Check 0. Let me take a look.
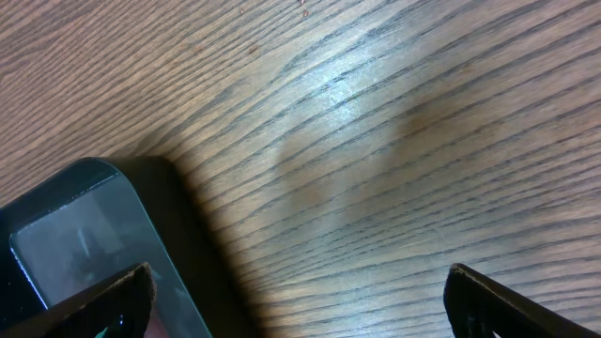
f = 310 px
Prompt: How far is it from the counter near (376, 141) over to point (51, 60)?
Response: Approx. 211 millimeters

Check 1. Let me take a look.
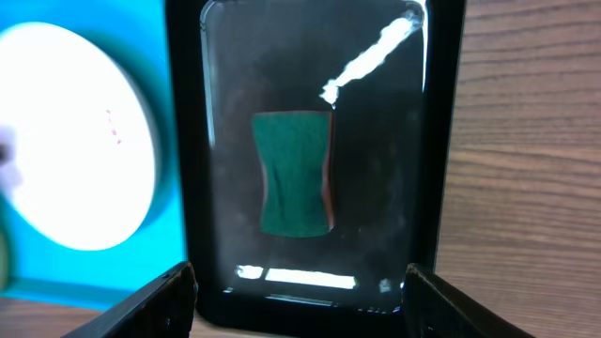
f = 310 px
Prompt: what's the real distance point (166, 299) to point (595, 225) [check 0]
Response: Approx. 248 millimeters

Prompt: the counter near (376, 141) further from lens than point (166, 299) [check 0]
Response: Nope

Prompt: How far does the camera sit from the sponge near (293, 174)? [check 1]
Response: Approx. 249 millimeters

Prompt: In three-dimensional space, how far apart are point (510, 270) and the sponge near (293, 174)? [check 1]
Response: Approx. 189 millimeters

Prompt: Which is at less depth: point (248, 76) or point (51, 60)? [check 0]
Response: Point (248, 76)

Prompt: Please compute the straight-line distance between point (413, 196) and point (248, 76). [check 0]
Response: Approx. 108 millimeters

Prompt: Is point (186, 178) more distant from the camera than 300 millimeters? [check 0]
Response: Nope

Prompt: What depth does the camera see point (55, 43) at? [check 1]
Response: Approx. 250 millimeters

